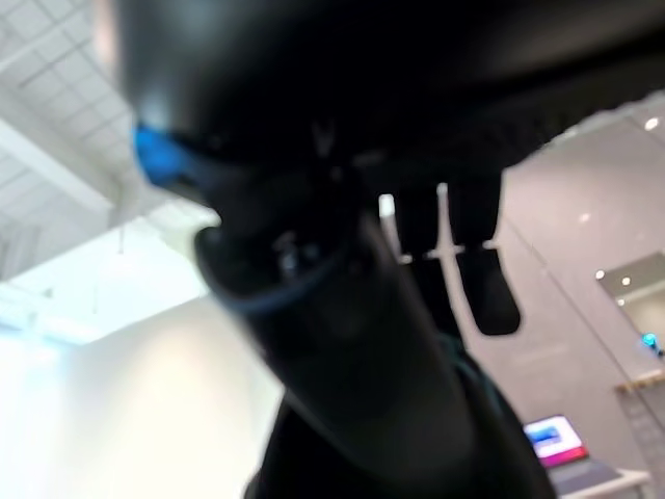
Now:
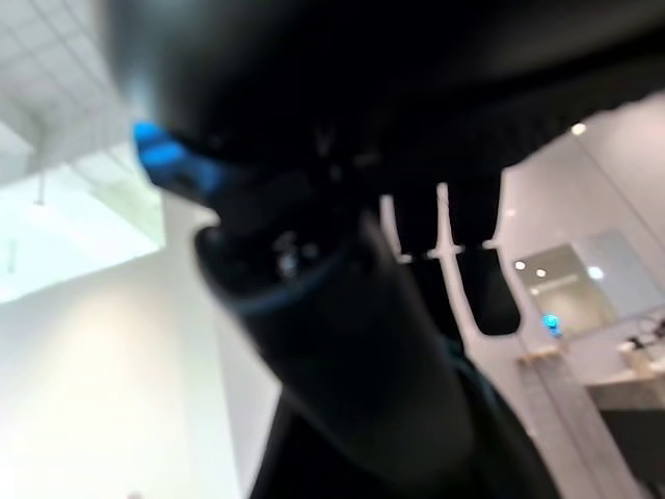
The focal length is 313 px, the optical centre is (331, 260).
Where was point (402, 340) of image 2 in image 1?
on the gripper
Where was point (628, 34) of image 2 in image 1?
on the gripper
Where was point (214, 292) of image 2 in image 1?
on the gripper
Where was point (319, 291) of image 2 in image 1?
on the gripper
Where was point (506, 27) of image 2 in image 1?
on the gripper
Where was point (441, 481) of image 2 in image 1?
on the gripper
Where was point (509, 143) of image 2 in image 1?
on the gripper
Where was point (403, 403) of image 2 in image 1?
on the gripper
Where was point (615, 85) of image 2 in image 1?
on the gripper
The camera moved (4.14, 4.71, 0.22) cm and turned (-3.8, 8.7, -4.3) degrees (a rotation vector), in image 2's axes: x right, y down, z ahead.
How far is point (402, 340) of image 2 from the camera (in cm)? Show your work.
Same point in image 1: it moves with the camera, so can't triangulate
Depth by eye ≈ 6.9 cm
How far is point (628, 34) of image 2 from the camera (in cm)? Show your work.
Same point in image 1: it moves with the camera, so can't triangulate
Depth by eye ≈ 4.3 cm
